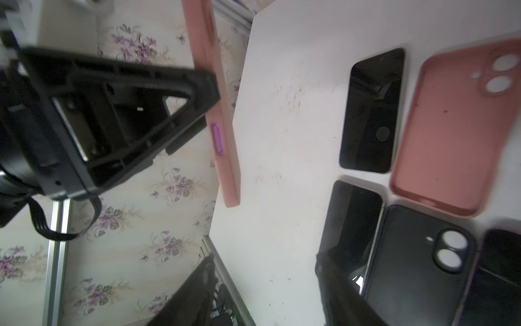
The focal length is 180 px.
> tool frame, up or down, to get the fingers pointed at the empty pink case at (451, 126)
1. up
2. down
1. up
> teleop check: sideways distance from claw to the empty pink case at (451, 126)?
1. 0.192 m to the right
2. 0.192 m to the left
1. 0.192 m to the right
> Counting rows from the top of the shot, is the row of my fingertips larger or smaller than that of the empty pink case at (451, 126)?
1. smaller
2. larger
2. larger
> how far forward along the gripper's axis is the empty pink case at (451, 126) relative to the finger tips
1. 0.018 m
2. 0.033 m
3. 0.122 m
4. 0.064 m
3. 0.122 m
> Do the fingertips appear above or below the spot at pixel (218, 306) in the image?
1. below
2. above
2. above
